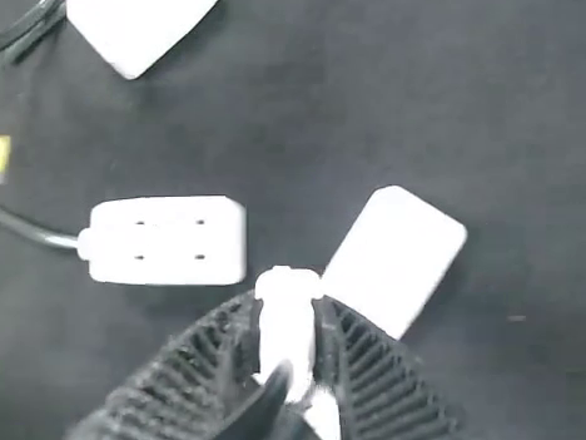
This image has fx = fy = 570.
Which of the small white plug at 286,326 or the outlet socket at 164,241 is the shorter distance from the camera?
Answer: Should be the small white plug.
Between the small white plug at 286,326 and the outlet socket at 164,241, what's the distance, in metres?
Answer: It's about 0.085 m.
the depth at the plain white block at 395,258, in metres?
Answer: 0.181 m from the camera.
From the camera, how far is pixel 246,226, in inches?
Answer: Roughly 8.2 in.
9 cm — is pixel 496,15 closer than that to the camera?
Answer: Nope.
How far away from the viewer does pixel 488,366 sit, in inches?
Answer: The depth is 7.3 in.
